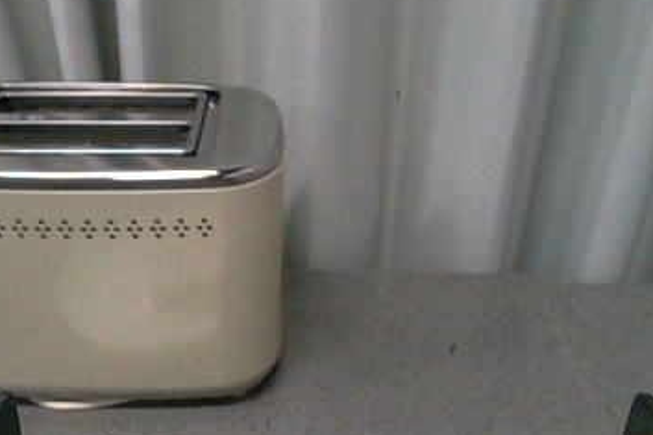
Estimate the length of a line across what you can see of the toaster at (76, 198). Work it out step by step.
Real size ~ 22.5 cm
Edge pixels: (74, 402), (78, 84)
Apparent size = sqrt((78 - 74)**2 + (402 - 84)**2) = 318 px
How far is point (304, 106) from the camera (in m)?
0.61
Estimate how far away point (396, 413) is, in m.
0.51
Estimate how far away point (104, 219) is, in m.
0.43
